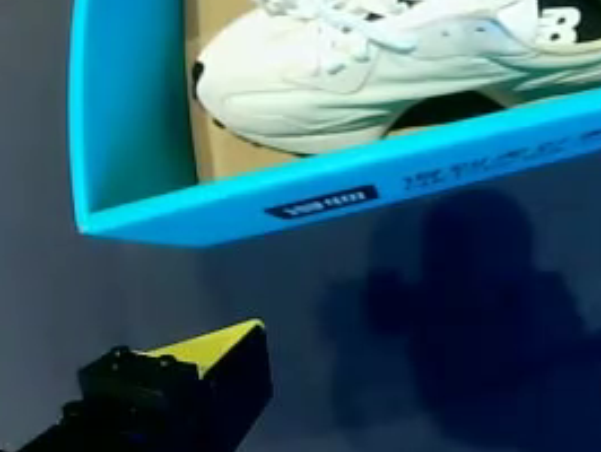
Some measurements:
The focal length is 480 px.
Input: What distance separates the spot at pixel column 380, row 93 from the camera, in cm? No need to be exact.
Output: Roughly 24 cm
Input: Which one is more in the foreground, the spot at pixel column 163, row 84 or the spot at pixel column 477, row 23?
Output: The spot at pixel column 477, row 23
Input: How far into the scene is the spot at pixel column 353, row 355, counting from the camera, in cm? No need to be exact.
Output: Roughly 31 cm
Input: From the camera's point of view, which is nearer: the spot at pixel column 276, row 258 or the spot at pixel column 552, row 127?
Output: The spot at pixel column 552, row 127
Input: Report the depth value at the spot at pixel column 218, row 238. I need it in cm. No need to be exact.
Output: Roughly 30 cm
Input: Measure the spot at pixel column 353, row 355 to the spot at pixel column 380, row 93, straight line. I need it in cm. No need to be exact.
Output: Roughly 17 cm
